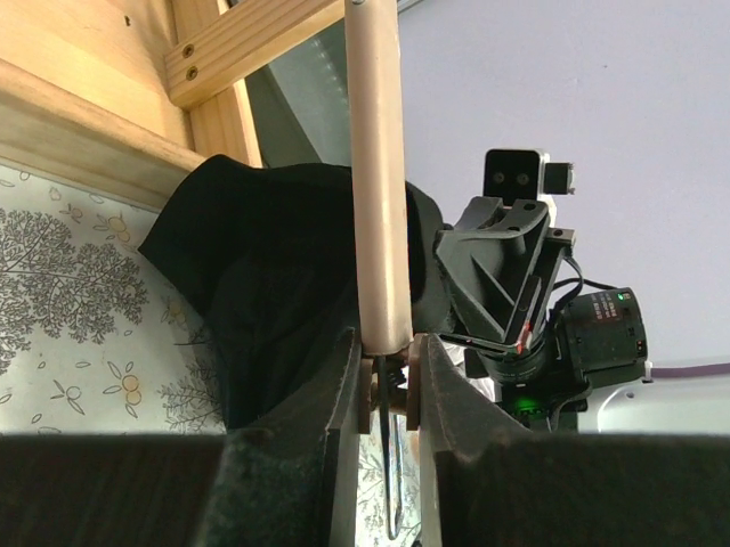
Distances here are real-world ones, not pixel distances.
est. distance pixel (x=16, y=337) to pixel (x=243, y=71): 231 mm
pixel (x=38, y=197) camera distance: 264 mm
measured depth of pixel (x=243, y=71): 363 mm
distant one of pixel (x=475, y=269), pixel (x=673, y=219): pixel (x=673, y=219)
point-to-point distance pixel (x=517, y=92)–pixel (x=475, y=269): 629 mm
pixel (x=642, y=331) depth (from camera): 346 mm
